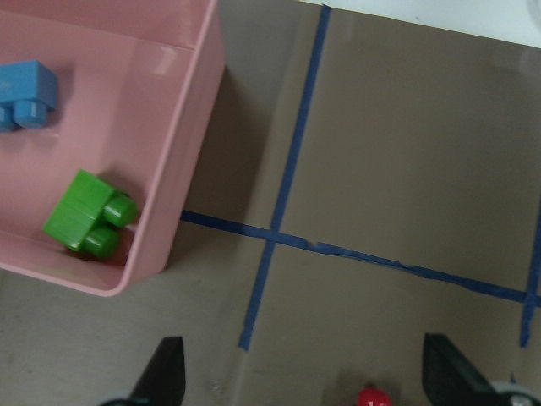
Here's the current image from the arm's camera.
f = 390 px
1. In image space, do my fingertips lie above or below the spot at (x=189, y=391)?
above
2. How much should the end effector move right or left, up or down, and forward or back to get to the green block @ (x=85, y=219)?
left: 6.8 inches / up: 0.9 inches / forward: 7.2 inches
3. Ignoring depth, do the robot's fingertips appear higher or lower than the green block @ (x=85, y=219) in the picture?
lower
